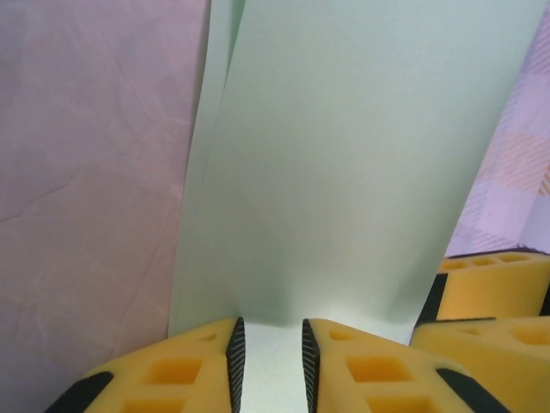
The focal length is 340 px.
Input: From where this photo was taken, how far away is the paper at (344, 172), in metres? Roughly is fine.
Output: about 0.09 m
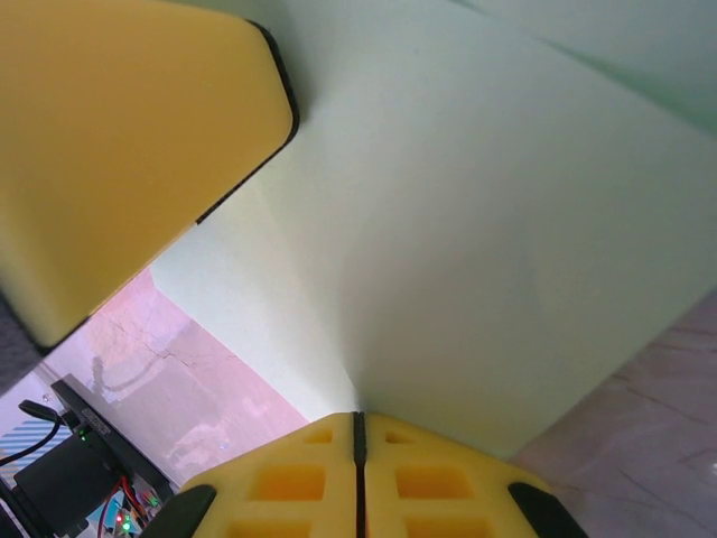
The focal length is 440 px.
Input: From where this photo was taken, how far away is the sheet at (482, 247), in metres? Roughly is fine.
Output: about 0.05 m
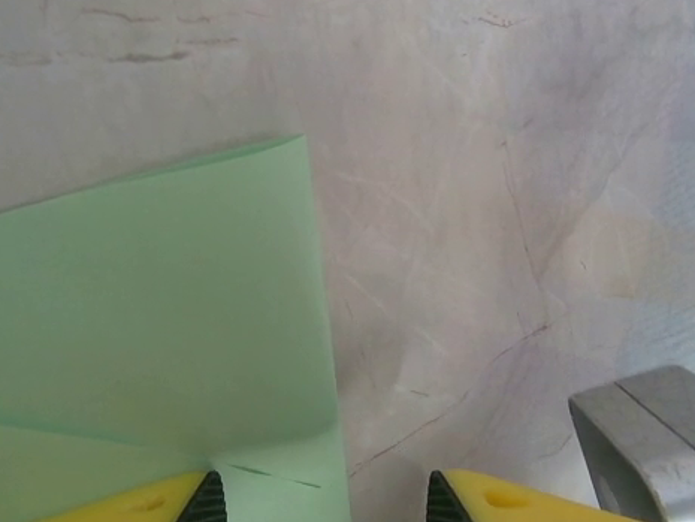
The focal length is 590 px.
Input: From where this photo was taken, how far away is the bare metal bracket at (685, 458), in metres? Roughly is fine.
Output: about 0.09 m
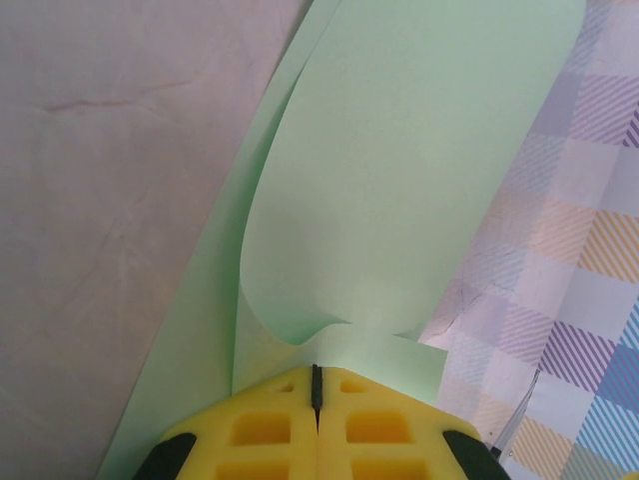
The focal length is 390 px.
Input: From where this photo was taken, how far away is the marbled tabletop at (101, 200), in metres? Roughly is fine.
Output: about 0.05 m
